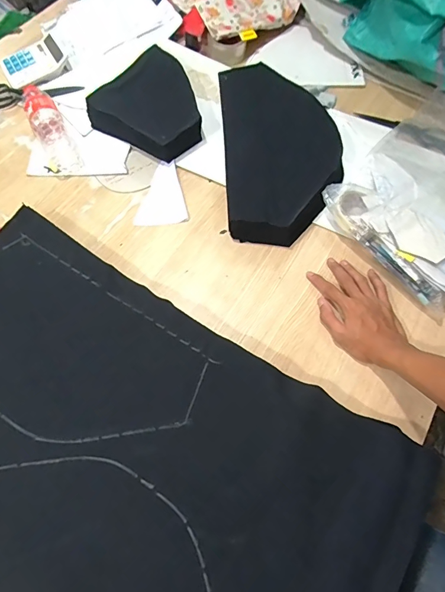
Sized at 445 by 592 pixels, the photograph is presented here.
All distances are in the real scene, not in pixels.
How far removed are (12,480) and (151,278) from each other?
1.162ft

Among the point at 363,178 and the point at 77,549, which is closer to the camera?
the point at 77,549

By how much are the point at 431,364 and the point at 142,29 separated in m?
0.96

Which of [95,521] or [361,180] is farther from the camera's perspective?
[361,180]

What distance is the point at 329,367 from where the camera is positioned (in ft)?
2.01

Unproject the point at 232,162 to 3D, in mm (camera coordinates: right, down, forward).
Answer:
(19, -246, 713)

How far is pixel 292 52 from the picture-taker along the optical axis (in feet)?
3.29

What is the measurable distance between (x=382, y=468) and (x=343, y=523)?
3.39 inches

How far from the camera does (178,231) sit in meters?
0.72

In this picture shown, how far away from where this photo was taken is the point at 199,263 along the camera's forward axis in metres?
0.69

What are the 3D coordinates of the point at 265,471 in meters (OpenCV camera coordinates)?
(0.055, 0.223, 0.493)

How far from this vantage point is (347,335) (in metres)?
0.61

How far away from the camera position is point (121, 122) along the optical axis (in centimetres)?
77.3

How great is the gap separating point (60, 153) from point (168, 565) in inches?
28.77

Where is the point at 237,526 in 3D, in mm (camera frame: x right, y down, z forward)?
(18, 278, 468)

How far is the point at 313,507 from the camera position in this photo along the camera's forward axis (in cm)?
47.4

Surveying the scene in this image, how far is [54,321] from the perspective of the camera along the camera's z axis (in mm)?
578

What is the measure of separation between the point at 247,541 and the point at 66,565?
215 mm

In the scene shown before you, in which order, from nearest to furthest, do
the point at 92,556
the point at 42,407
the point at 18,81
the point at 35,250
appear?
the point at 92,556
the point at 42,407
the point at 35,250
the point at 18,81

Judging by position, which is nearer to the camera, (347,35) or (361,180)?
(361,180)

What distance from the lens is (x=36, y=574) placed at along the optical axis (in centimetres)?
45.2

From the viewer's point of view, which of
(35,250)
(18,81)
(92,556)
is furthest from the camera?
(18,81)
